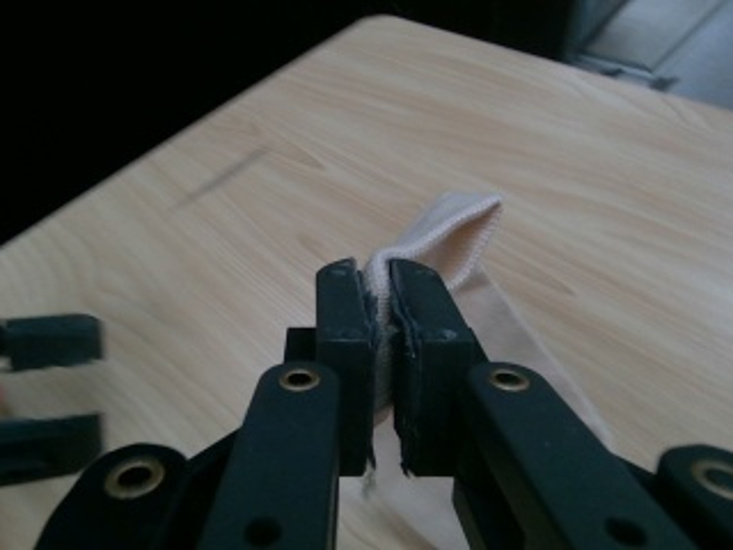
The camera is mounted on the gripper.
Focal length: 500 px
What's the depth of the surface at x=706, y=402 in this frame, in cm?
I'd say 21.6cm.
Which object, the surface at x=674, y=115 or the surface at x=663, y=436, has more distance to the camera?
It's the surface at x=674, y=115.
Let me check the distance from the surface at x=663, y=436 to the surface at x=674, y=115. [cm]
Best guess: 22.2cm.
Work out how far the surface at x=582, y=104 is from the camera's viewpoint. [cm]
It's about 35.0cm away.
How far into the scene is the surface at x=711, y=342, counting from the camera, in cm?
I'd estimate 23.2cm.
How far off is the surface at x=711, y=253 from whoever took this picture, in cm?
Looks like 26.3cm.
